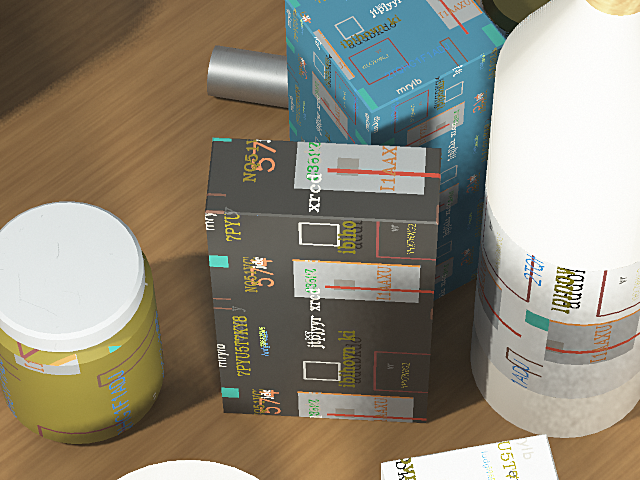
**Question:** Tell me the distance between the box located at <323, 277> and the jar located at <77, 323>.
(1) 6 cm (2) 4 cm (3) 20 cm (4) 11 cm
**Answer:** (4)

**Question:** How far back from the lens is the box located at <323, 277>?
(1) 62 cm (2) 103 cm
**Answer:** (2)

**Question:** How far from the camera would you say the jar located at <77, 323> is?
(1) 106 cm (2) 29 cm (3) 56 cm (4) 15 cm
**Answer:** (1)

